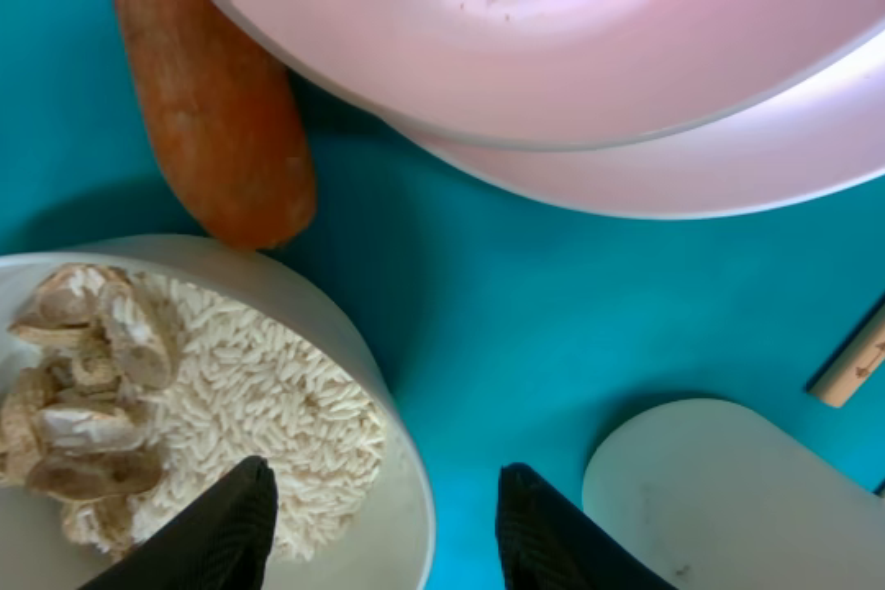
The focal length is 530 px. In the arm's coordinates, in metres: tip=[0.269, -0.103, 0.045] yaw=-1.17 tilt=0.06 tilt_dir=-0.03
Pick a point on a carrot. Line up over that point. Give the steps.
Carrot: pixel (220, 117)
Spot straight below the gripper: (380, 350)
Gap right in the image: about -0.028 m
Gap up in the image: about 0.061 m
Image right, in the arm's axes = (cos(yaw), sin(yaw)) = (cos(-1.17), sin(-1.17)) = (0.390, -0.921)
Image up, in the arm's axes = (-sin(yaw), cos(yaw)) = (0.921, 0.390)
Move = gap right * image right + gap up * image up = -0.028 * (0.390, -0.921) + 0.061 * (0.921, 0.390) = (0.045, 0.050) m
New position = tip + move = (0.269, -0.103) + (0.045, 0.050) = (0.314, -0.053) m
Length of the move = sqrt(0.045^2 + 0.050^2) = 0.067 m
Lined up already (within 0.02 m)? 0.067 >= 0.02, so no
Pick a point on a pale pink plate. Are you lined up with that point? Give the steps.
Pale pink plate: pixel (538, 74)
Spot straight below the gripper: (380, 350)
Gap right in the image: about 0.026 m
Gap up in the image: about 0.067 m
Image right, in the arm's axes = (cos(yaw), sin(yaw)) = (cos(-1.17), sin(-1.17)) = (0.390, -0.921)
Image up, in the arm's axes = (-sin(yaw), cos(yaw)) = (0.921, 0.390)
Move = gap right * image right + gap up * image up = 0.026 * (0.390, -0.921) + 0.067 * (0.921, 0.390) = (0.072, 0.002) m
New position = tip + move = (0.269, -0.103) + (0.072, 0.002) = (0.341, -0.101) m
Length of the move = sqrt(0.072^2 + 0.002^2) = 0.072 m
Lined up (within 0.02 m)? 0.072 >= 0.02, so no
